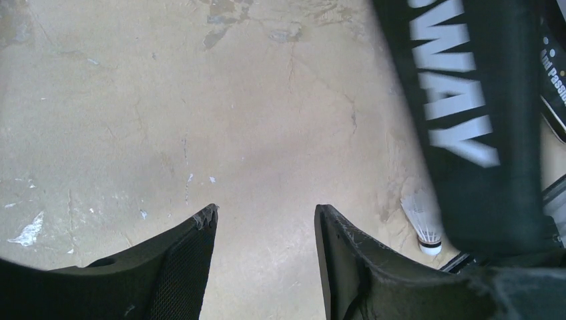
whats closer to the camera point column 452, row 187 or point column 384, row 272 Point column 384, row 272
What's the depth to point column 328, row 110 (metres)? 0.348 m
Between point column 368, row 150 and point column 108, row 29, what's closest to the camera? Point column 108, row 29
What depth would a depth sensor at the camera report for point column 101, row 65 (metres)? 0.268 m
What depth does the camera see point column 129, row 17 at (metres)? 0.280 m
What is the direct line distance between point column 328, row 110 and point column 129, row 17 (metres)? 0.230 m
